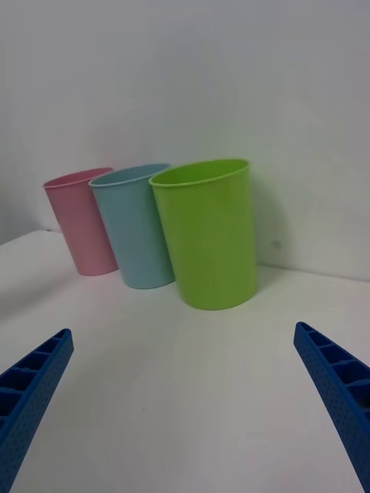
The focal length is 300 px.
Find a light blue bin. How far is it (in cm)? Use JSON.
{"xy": [127, 208], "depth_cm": 54.0}
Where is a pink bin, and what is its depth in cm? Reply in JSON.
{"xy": [76, 209], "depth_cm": 65.0}
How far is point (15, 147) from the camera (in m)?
0.991
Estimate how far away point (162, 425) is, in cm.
34.2
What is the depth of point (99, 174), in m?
0.729
